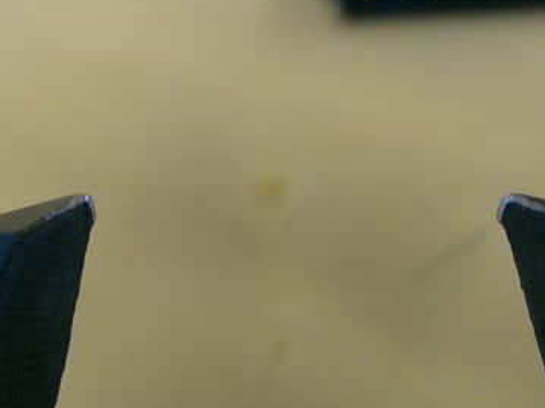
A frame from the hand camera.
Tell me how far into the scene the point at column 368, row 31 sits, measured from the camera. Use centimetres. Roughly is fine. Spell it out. twenty-three centimetres
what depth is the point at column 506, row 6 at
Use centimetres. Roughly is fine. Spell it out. twenty-three centimetres
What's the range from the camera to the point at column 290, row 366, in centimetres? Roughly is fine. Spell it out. twelve centimetres
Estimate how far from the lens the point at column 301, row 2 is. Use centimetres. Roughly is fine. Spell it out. twenty-three centimetres
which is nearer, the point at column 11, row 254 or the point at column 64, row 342 the point at column 11, row 254
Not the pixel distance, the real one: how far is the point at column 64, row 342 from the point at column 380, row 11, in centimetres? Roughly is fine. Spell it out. seventeen centimetres
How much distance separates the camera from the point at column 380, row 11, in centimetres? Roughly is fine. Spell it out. twenty-two centimetres
